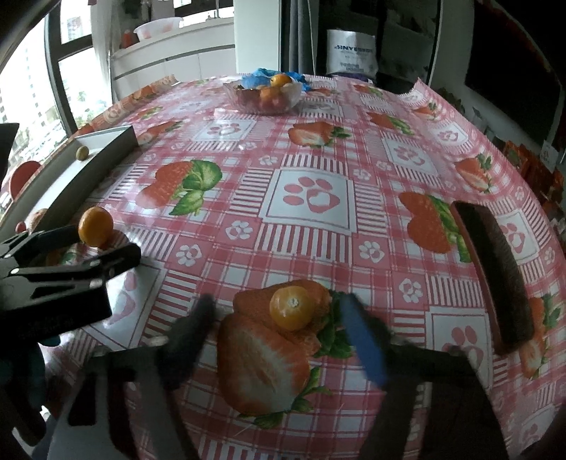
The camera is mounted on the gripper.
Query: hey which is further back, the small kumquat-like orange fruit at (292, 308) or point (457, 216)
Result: point (457, 216)
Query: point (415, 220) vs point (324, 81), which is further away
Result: point (324, 81)
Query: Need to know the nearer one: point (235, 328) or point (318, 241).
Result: point (235, 328)
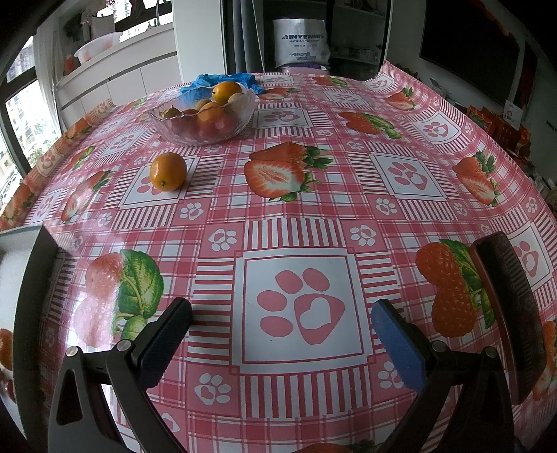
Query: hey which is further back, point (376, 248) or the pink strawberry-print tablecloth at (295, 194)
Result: the pink strawberry-print tablecloth at (295, 194)
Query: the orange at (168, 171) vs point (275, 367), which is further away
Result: the orange at (168, 171)
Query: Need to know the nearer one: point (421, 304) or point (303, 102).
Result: point (421, 304)
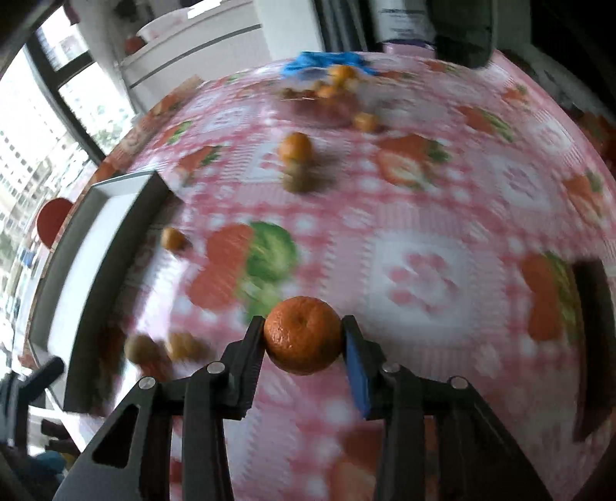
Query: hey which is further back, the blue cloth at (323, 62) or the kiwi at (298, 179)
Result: the blue cloth
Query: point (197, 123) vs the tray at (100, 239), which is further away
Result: point (197, 123)
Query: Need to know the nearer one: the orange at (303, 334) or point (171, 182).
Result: the orange at (303, 334)
